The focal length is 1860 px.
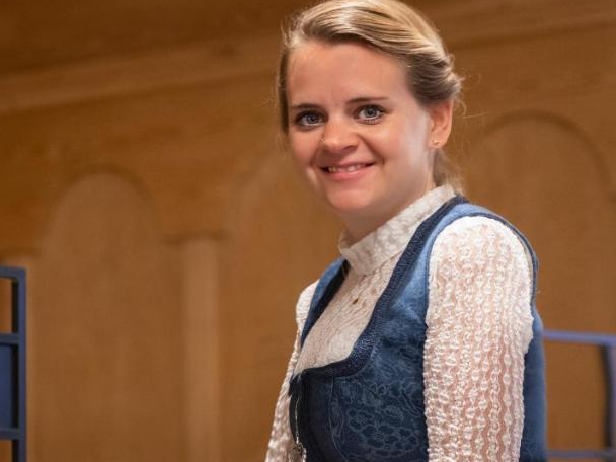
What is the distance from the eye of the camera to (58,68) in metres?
8.20

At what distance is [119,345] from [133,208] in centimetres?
61

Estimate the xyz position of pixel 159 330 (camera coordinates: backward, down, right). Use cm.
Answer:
(-795, 43, -64)

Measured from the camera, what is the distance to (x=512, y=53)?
277 inches

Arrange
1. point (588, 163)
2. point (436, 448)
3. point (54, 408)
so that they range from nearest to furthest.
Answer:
point (436, 448)
point (588, 163)
point (54, 408)

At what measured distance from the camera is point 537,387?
6.70ft

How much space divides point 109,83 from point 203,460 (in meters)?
1.70

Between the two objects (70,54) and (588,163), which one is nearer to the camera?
(588,163)

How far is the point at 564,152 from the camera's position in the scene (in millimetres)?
6936

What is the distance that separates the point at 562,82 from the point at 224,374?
1908 millimetres

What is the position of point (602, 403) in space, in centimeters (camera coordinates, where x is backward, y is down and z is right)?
(-678, 63, 106)

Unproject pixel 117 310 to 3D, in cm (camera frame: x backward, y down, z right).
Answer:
(-809, 35, -83)

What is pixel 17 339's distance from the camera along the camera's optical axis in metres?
3.08

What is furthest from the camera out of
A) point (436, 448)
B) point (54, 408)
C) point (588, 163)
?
point (54, 408)

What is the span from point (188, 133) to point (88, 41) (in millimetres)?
711

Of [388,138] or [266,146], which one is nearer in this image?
[388,138]

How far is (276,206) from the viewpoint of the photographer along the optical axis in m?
7.64

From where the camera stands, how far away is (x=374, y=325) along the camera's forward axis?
2.03 meters

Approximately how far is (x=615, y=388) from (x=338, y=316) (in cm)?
281

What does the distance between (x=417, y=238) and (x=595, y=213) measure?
15.9ft

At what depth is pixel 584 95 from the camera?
6869mm

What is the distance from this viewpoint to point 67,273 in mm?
8210

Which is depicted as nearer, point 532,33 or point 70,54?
point 532,33
